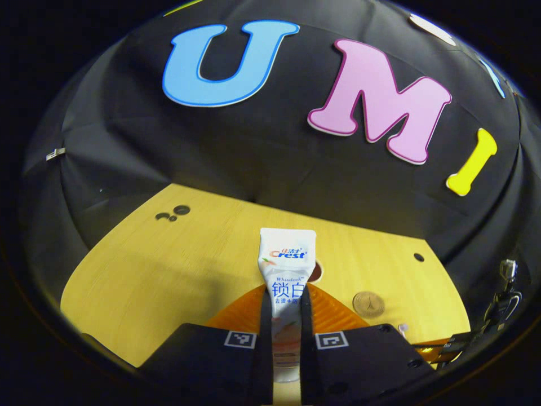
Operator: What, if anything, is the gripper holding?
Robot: A tube of Crest toothpaste
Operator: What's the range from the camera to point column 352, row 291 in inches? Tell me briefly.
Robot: Close to 13.2 inches.
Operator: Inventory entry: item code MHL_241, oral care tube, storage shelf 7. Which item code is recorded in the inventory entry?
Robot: MHL_241
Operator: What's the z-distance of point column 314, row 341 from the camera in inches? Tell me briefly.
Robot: I'd estimate 2.3 inches.
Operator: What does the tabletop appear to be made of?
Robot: The tabletop appears to be made of light-coloured wood or a wood-effect laminate.
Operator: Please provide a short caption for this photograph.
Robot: Gripper with a Crest tube before colourful letters
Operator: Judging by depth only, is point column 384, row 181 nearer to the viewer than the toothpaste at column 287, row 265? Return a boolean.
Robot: False
